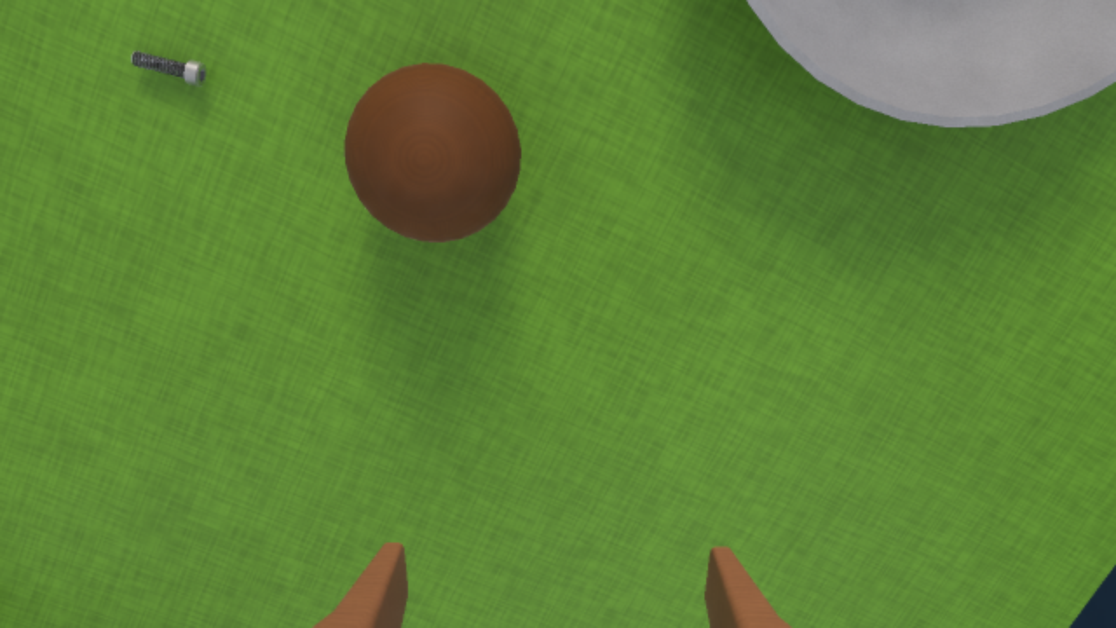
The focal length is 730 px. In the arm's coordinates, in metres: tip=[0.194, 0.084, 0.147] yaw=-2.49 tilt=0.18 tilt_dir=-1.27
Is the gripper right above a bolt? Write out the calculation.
Bolt: pixel (171, 67)
Going straight down, the gripper lands at: (538, 372)
Offset right in the image ~ -0.119 m
Offset up in the image ~ 0.108 m
Image right, in the arm's axes = (cos(yaw), sin(yaw)) = (cos(-2.49), sin(-2.49)) = (-0.795, -0.606)
Image up, in the arm's axes = (-sin(yaw), cos(yaw)) = (0.606, -0.795)
Move = offset right * image right + offset up * image up = -0.119 * (-0.795, -0.606) + 0.108 * (0.606, -0.795) = (0.160, -0.014) m
Goal = tip + move = (0.194, 0.084) + (0.160, -0.014) = (0.354, 0.070) m
Distance to move = sqrt(0.160**2 + (-0.014)**2) = 0.161 m
Lined up (within 0.02 m)? 0.161 >= 0.02, so no
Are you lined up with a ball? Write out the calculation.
Ball: pixel (433, 152)
Going straight down, the gripper lands at: (538, 372)
Offset right in the image ~ -0.031 m
Offset up in the image ~ 0.083 m
Image right, in the arm's axes = (cos(yaw), sin(yaw)) = (cos(-2.49), sin(-2.49)) = (-0.795, -0.606)
Image up, in the arm's axes = (-sin(yaw), cos(yaw)) = (0.606, -0.795)
Move = offset right * image right + offset up * image up = -0.031 * (-0.795, -0.606) + 0.083 * (0.606, -0.795) = (0.075, -0.047) m
Goal = tip + move = (0.194, 0.084) + (0.075, -0.047) = (0.269, 0.037) m
Distance to move = sqrt(0.075**2 + (-0.047)**2) = 0.089 m
Lined up (within 0.02 m)? 0.089 >= 0.02, so no
